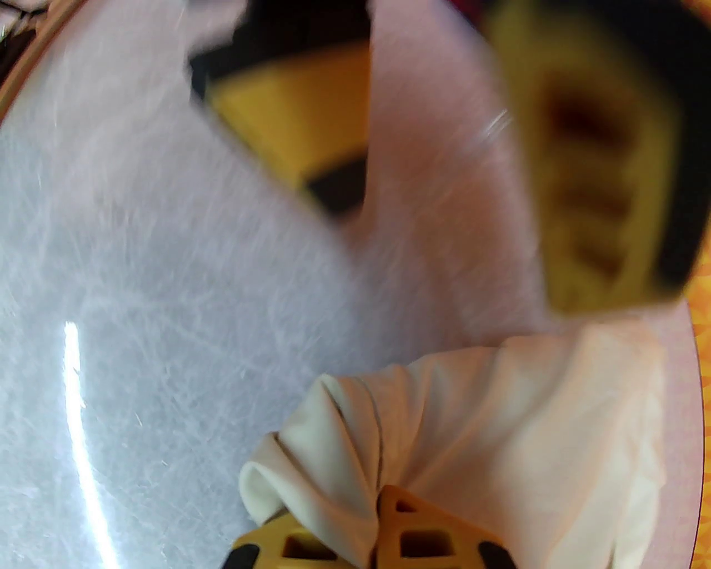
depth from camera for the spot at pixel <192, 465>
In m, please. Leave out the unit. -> 0.121
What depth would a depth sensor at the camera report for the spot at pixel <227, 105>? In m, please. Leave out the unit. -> 0.089
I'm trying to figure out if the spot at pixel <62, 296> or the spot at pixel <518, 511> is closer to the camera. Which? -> spot at pixel <62, 296>
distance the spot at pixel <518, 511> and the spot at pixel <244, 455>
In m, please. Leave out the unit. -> 0.143
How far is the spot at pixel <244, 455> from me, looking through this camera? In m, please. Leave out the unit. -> 0.131
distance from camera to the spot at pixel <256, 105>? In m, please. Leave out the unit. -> 0.094
